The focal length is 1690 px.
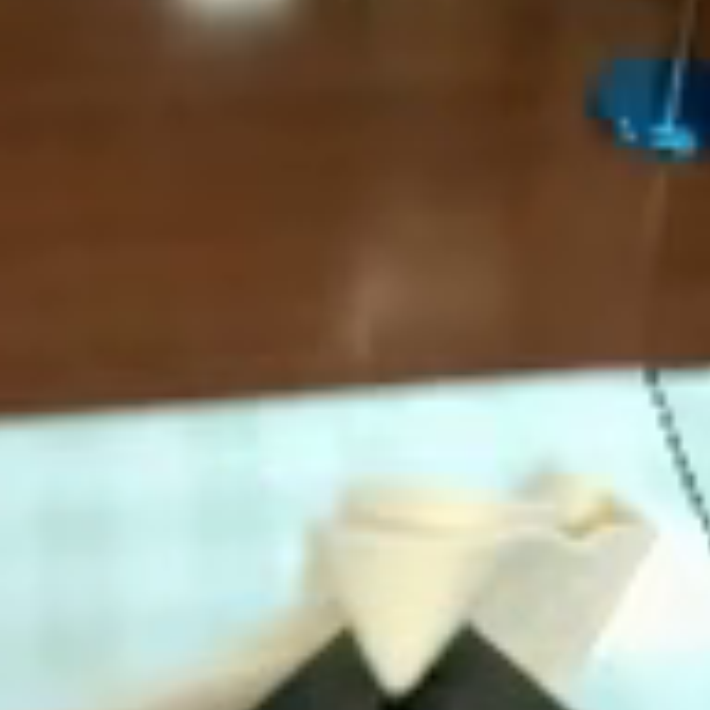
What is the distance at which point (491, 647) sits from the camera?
18.0cm

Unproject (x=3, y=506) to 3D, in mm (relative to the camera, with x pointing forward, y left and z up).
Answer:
(867, 179, -77)

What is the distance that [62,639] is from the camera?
0.807 meters

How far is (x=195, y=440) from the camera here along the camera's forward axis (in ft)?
2.968

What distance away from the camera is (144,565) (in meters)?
0.840

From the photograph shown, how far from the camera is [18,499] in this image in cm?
87.0

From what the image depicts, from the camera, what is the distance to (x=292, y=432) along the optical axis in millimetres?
910

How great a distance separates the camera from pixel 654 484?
89.0 cm

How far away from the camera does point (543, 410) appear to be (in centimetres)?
92.8

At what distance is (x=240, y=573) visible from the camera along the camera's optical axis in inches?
33.03
